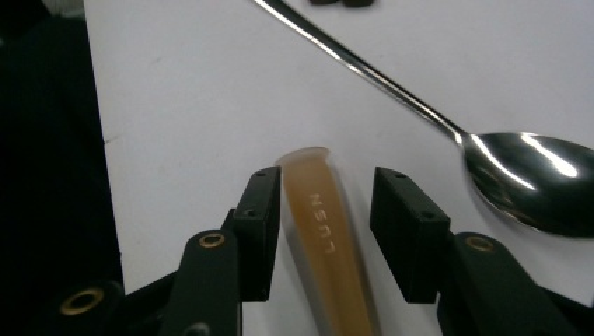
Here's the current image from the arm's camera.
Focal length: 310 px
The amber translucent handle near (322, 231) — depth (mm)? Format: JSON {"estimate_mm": 87}
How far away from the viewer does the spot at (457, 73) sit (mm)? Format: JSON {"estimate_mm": 131}
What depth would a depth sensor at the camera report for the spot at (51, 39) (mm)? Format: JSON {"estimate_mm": 207}
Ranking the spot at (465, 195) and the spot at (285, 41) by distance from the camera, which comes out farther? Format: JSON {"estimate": "spot at (285, 41)"}
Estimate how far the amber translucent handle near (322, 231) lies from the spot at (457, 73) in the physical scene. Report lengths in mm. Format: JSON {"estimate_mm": 96}
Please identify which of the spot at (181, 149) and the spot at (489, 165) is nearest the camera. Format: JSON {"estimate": "spot at (489, 165)"}
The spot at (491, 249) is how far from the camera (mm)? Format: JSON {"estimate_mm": 62}
